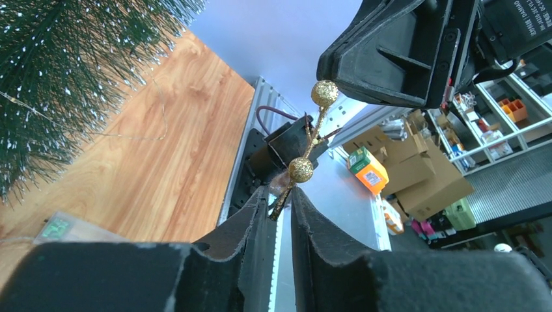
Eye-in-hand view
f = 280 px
Input: What would you say the width of the small gold ball pick located at 325,93 is, in mm?
Output: ~13 mm
